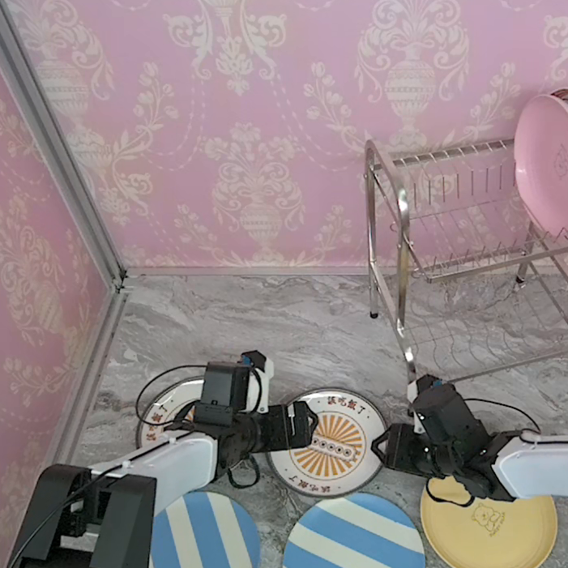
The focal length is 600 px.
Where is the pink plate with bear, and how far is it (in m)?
(542, 144), 0.905 m
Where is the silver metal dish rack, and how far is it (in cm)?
(475, 289), 121.1 cm
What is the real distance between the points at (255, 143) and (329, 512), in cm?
63.0
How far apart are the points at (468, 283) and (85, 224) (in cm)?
75.2
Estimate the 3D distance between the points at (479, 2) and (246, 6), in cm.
33.6
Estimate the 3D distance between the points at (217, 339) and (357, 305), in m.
0.275
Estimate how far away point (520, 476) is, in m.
0.677
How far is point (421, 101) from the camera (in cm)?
98.4
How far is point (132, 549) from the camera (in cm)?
48.0
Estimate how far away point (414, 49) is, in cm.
91.5
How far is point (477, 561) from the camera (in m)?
0.860
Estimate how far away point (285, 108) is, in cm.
99.5
